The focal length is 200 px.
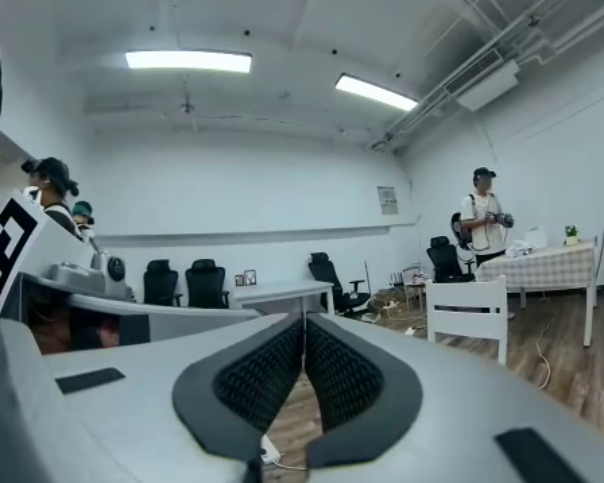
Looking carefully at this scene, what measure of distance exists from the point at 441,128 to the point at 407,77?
1.32 m

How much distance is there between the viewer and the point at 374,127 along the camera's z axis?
3.42m

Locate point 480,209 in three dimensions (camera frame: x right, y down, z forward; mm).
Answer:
(1937, -275, 1746)

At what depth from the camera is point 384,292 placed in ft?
11.05

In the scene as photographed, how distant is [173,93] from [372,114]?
127.83 inches

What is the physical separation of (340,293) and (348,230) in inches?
47.56

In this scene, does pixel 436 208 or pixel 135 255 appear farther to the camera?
pixel 436 208

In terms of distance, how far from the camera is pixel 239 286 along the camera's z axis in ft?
9.08

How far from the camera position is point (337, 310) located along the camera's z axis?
2.87 m

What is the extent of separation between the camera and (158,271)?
237.1cm

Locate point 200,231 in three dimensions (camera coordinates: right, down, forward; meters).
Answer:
(-1.384, -0.109, 2.602)

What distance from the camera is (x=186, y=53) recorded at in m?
1.22

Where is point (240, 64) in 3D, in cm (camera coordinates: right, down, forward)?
(-61.1, -167.6, 145.4)

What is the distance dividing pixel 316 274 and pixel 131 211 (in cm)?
274.7

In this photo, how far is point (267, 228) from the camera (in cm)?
292.0

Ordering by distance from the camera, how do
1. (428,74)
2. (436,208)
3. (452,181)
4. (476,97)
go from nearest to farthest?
(476,97), (428,74), (452,181), (436,208)

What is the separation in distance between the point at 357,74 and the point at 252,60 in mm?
1489

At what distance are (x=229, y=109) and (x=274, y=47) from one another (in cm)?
118.2

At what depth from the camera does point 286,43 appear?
1.71 m

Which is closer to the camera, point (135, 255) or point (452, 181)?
point (135, 255)

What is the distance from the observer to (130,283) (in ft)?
7.55

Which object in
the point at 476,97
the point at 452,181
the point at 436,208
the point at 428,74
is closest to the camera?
the point at 476,97

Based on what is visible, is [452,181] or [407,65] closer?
[407,65]
